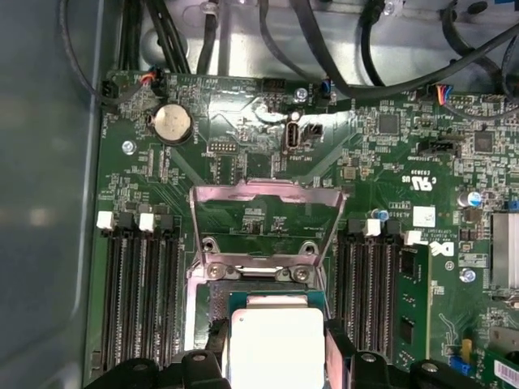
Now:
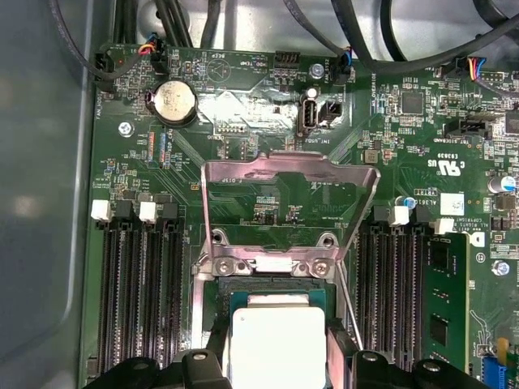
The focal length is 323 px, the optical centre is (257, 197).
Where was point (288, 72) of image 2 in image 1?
[275, 96]
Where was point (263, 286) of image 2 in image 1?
[252, 289]
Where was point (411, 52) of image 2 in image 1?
[389, 75]
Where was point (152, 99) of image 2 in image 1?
[152, 121]
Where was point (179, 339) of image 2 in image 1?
[174, 336]
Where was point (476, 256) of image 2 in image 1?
[445, 264]
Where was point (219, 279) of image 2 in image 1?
[210, 283]
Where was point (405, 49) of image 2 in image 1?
[384, 73]
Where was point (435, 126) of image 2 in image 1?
[409, 144]
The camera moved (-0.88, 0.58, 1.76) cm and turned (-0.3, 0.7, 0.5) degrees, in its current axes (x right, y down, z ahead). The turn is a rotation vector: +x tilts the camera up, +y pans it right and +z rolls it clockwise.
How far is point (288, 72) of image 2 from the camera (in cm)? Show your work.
Match in image 1: (275, 96)
Lens distortion: small
Corrected for the turn = (275, 96) rotated by (0.3, -0.7, -0.5) degrees = (270, 94)
Disparity in y = 94 − 72 = 22 px
Pixels from centre = 94 − 197 = -103 px
Depth = (focal length × move down − pixels from centre × move ahead) ÷ disparity = (323 × 0.58 − (-103) × 1.76) ÷ 22 = (187.34 − (-181.28)) ÷ 22 = 368.62 ÷ 22 = 16.8 cm
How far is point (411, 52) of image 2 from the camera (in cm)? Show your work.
Match in image 1: (389, 75)
Lens distortion: small
Corrected for the turn = (389, 75) rotated by (0.3, -0.7, -0.5) degrees = (384, 73)
Disparity in x = 384 − 411 = -27 px
Pixels from centre = 384 − 257 = 127 px
Depth = (focal length × move right − pixels from centre × move ahead) ÷ disparity = (323 × (-0.88) − 127 × 1.76) ÷ (-27) = (-284.24 − 223.52) ÷ (-27) = -507.76 ÷ (-27) = 18.8 cm
